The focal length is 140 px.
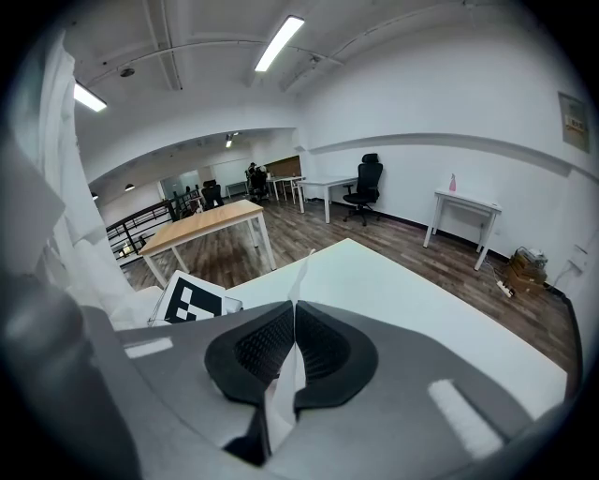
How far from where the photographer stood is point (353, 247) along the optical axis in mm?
492

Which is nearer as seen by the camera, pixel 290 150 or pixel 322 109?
pixel 322 109

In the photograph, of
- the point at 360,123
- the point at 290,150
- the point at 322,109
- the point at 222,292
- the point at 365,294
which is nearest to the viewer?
the point at 222,292

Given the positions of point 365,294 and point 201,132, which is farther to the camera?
point 201,132

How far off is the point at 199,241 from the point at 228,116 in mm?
2565

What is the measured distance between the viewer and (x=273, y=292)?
0.361m

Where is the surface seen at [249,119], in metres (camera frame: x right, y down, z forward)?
(-1.019, -2.298, 2.318)

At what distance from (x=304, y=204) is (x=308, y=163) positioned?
3.392ft

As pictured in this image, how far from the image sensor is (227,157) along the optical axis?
15.366 feet

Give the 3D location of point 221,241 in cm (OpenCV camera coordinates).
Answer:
(-141.7, 15.1, 235.9)

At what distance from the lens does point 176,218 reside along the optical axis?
2448 mm

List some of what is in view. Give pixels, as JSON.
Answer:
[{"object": "tissue", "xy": [283, 389]}]

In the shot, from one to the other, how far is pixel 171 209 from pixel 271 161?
143.80 inches

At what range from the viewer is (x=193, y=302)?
0.376 ft

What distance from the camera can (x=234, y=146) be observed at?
461.3 centimetres

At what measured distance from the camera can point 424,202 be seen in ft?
5.137

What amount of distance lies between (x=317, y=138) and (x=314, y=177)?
0.910 metres

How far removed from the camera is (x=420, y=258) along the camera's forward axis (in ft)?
4.078
